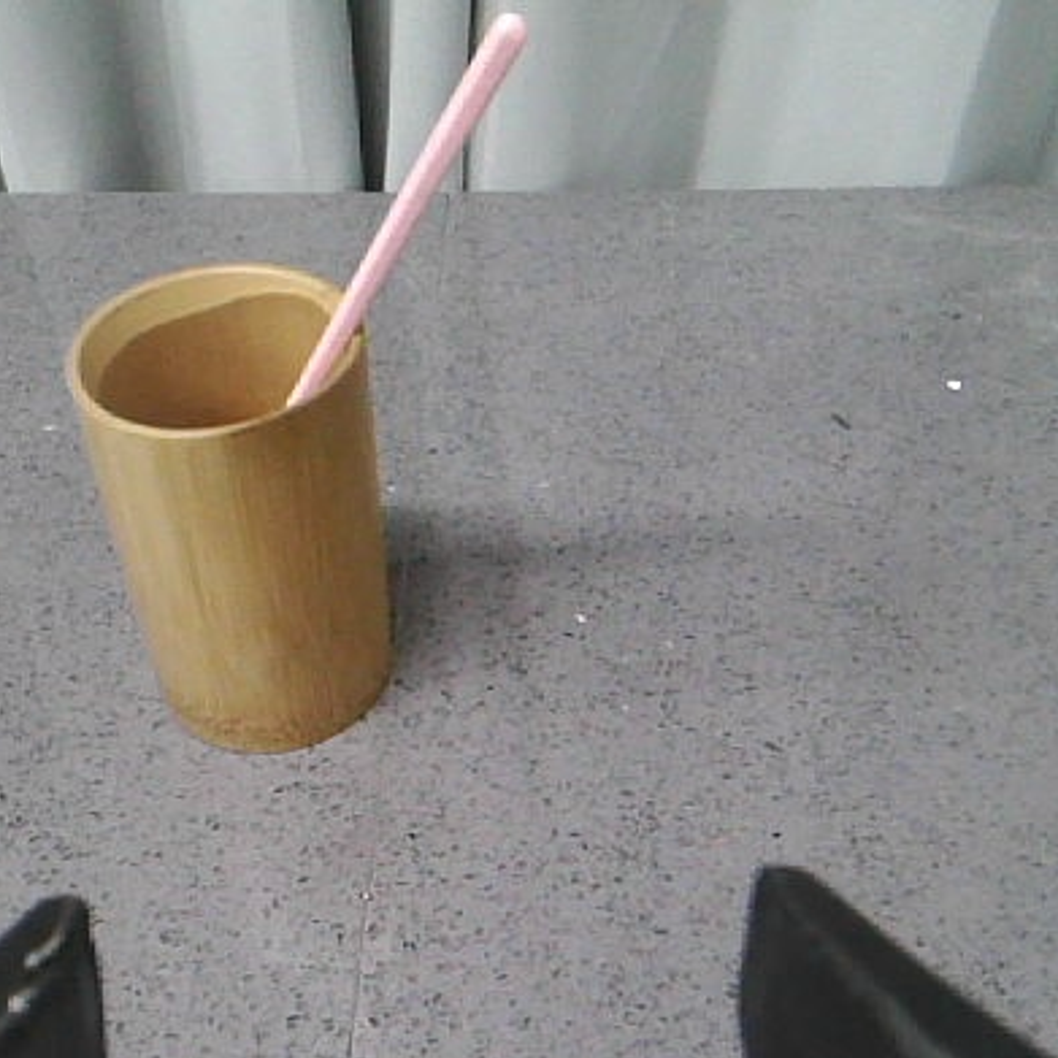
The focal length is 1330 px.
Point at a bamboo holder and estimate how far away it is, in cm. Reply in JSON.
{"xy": [236, 493], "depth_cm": 34.5}
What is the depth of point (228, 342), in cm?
39.9
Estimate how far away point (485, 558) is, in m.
0.488
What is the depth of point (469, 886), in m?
0.389
